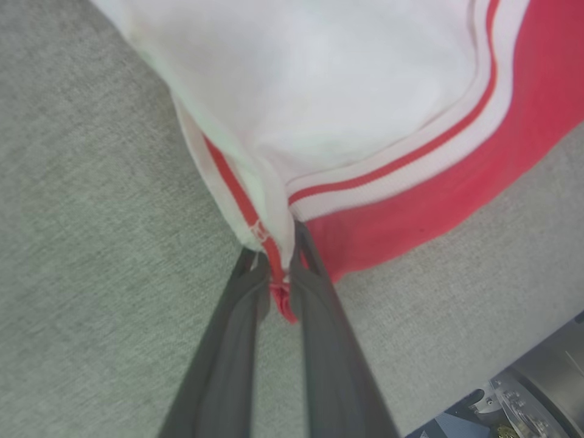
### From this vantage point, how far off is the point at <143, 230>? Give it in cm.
~10.3 cm.

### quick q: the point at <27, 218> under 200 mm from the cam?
Yes.

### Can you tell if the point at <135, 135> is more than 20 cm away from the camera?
No.

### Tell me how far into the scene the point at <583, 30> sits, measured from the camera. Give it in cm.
~10.5 cm.

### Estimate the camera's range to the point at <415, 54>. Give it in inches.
~3.8 in.

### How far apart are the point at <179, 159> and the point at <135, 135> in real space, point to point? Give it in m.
~0.016 m.

